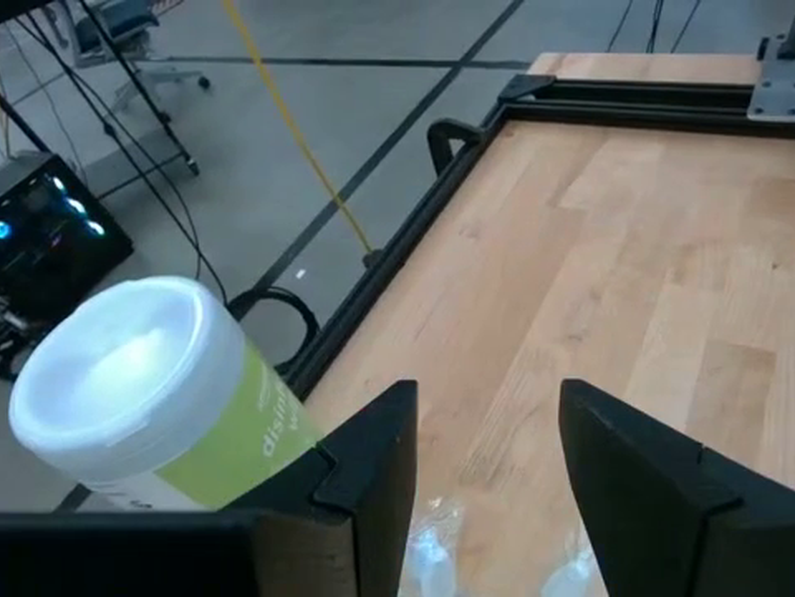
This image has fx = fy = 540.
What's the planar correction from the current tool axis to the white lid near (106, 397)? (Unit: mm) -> left: 158 mm, down: 65 mm
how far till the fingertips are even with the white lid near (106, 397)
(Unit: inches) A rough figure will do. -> roughly 4 in
